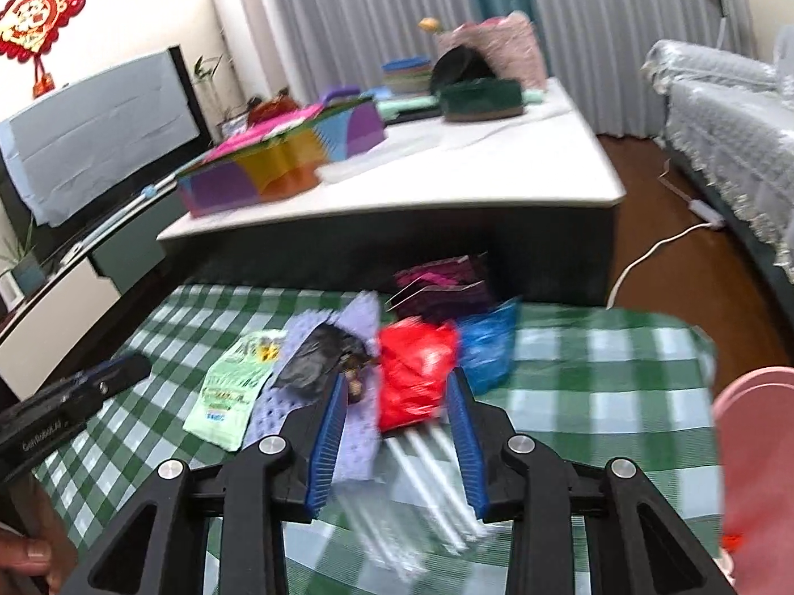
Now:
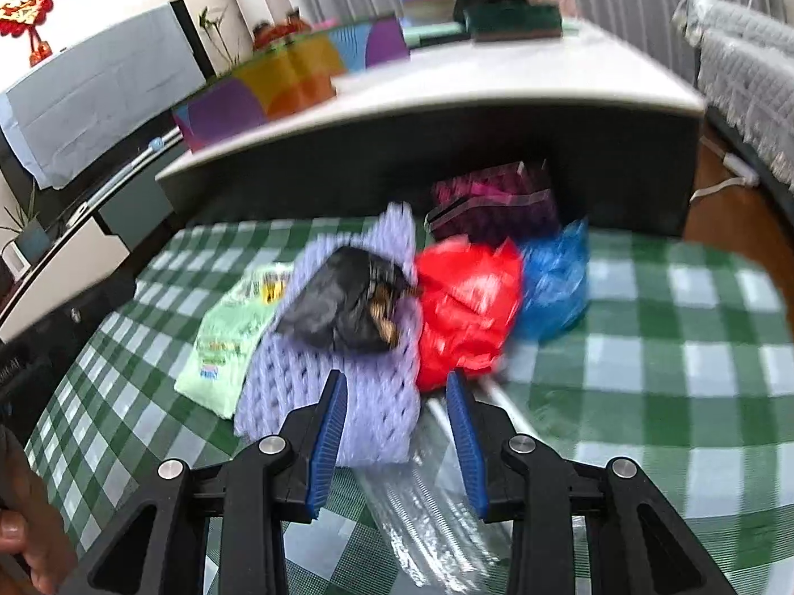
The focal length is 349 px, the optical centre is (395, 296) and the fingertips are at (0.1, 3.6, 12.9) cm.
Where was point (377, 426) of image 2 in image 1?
[348, 454]
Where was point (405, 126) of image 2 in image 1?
[376, 218]
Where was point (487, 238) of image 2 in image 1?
[436, 316]
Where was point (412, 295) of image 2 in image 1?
[374, 363]
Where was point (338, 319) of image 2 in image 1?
[320, 378]
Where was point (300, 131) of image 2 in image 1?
[288, 219]
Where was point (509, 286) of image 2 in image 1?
[447, 355]
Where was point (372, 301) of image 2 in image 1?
[345, 366]
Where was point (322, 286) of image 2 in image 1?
[309, 353]
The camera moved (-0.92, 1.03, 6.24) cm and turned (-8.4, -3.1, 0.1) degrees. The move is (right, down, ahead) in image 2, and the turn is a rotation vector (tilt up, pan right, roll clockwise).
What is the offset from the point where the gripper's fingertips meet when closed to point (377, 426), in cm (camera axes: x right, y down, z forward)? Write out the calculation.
In image 1: (348, 454)
Lens distortion: too large to triangulate
Depth ≈ 13.2 cm
Right of the camera ≈ -0.7 cm
Down from the camera ≈ 5.2 cm
Offset = (right, down, depth) − fingertips = (-0.7, 5.2, 13.2) − (0.1, 3.6, 12.9) = (-0.8, 1.6, 0.3) cm
Between the fingers? maybe
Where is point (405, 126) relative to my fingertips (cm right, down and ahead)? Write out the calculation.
In image 1: (376, 218)
Lens distortion: too large to triangulate
Depth ≈ 21.1 cm
Right of the camera ≈ 0.7 cm
Down from the camera ≈ -11.2 cm
Offset = (right, down, depth) − fingertips = (0.7, -11.2, 21.1) − (0.1, 3.6, 12.9) = (0.6, -14.8, 8.2) cm
Between the fingers? no
